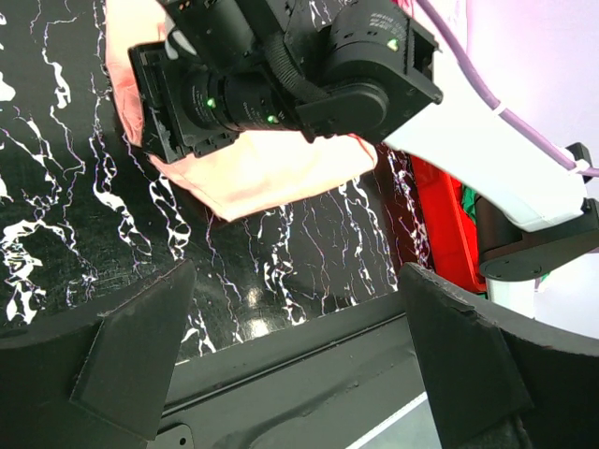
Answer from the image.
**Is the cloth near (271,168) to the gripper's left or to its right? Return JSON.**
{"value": "left"}

